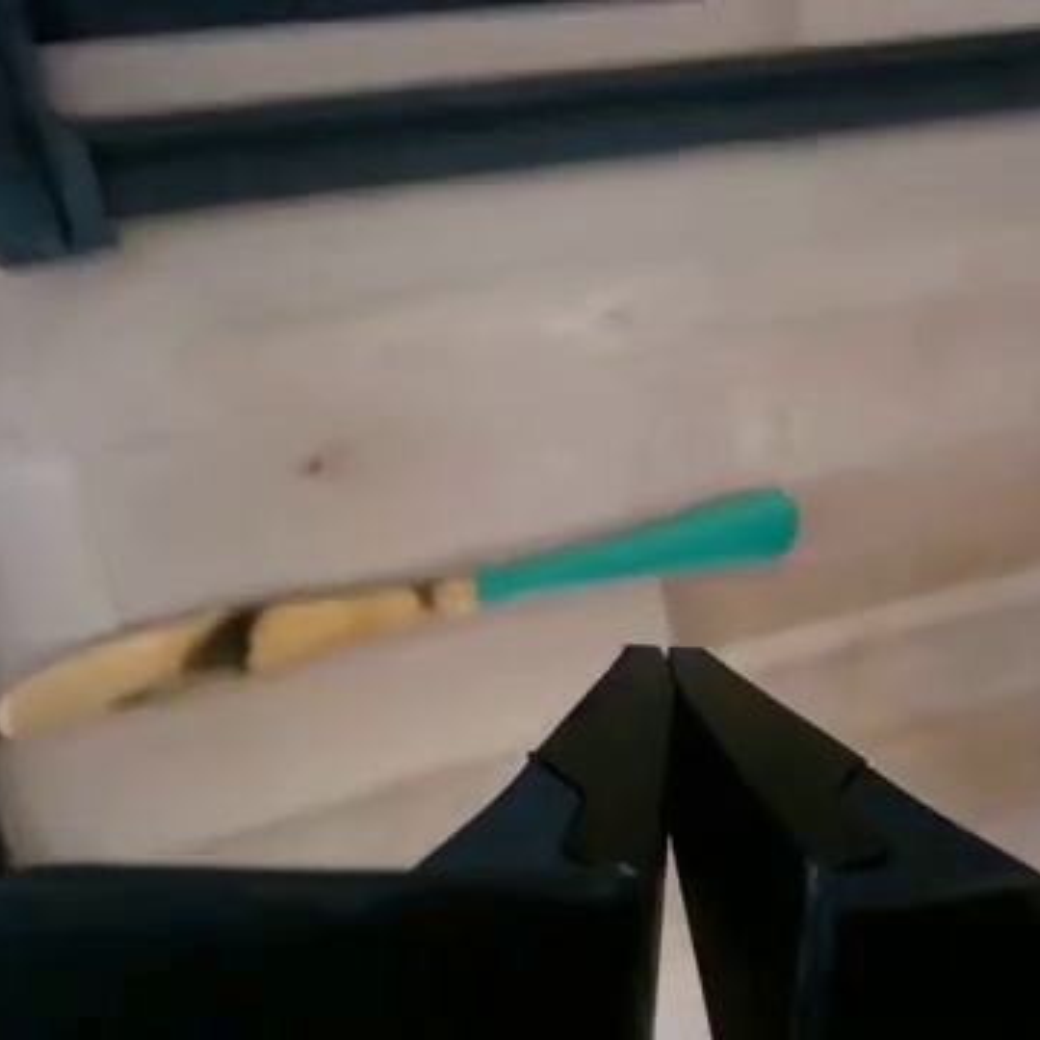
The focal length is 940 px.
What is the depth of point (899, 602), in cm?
30.7
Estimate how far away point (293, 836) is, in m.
0.265
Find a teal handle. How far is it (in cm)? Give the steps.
Pixel: (735, 533)
Edge pixels: (479, 570), (799, 521)
Apparent size = sqrt((799 - 479)^2 + (570 - 521)^2) = 324 px
True size ≈ 9.9 cm
Distance = focal length * true size / apparent size = 940 * 9.9 / 324 = 28.7 cm
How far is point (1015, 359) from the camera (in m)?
0.302
